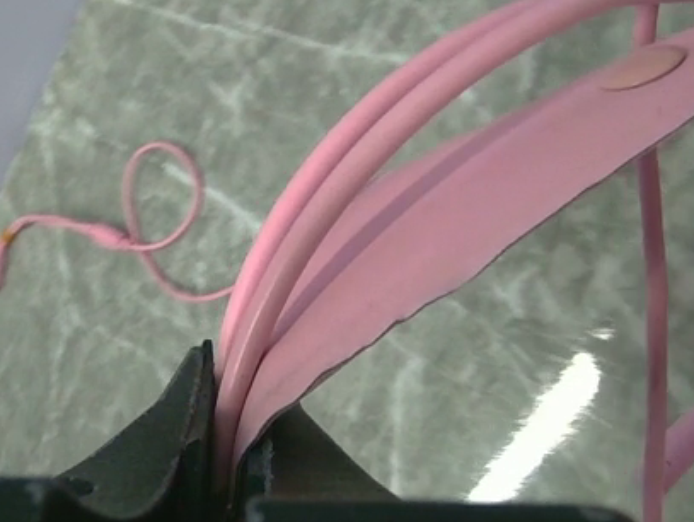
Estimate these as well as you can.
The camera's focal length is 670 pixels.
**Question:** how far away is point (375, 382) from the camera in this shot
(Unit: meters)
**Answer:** Looks like 0.362 m.

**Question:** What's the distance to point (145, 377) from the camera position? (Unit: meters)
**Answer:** It's 0.448 m away.

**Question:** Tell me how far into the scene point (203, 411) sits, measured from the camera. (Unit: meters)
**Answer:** It's roughly 0.103 m from the lens.

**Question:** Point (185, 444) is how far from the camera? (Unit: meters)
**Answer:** Roughly 0.089 m from the viewpoint.

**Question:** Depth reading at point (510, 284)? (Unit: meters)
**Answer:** Roughly 0.333 m.

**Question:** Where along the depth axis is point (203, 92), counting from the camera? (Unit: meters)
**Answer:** It's about 0.445 m away.

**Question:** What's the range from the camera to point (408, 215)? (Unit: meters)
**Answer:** 0.102 m or so.

